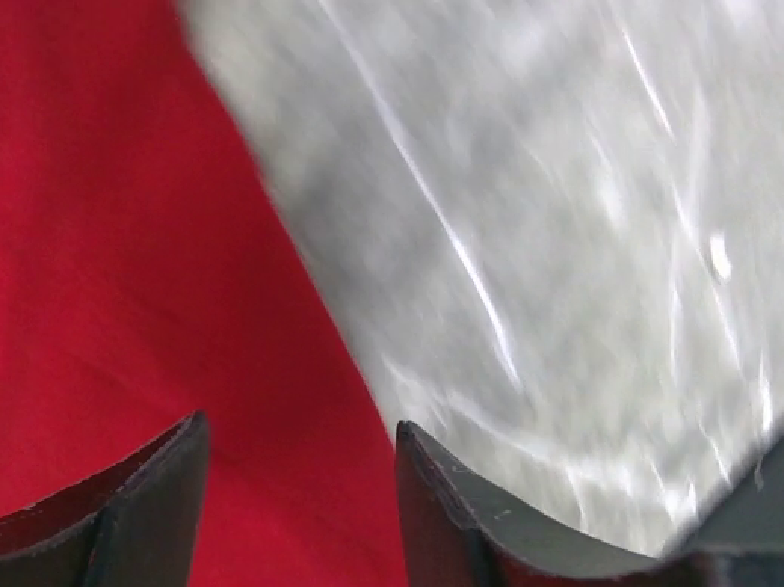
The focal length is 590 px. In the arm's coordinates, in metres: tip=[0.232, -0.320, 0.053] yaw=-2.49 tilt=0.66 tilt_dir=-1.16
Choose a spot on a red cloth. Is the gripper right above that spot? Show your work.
Red cloth: at (73, 270)
Where the gripper would land: (283, 387)
Error right in the picture ≈ -0.060 m
Error up in the picture ≈ 0.037 m
Picture right, in the arm's axes = (cos(yaw), sin(yaw)) = (cos(-2.49), sin(-2.49)) = (-0.795, -0.606)
Picture up, in the arm's axes = (-sin(yaw), cos(yaw)) = (0.606, -0.795)
Move = error right × picture right + error up × picture up = -0.060 × (-0.795, -0.606) + 0.037 × (0.606, -0.795) = (0.070, 0.007) m
Target = tip + move = (0.232, -0.320) + (0.070, 0.007) = (0.302, -0.313) m
Length of the move = √(0.070² + 0.007²) = 0.070 m
Lined up (within 0.02 m)? 0.070 ≥ 0.02, so no
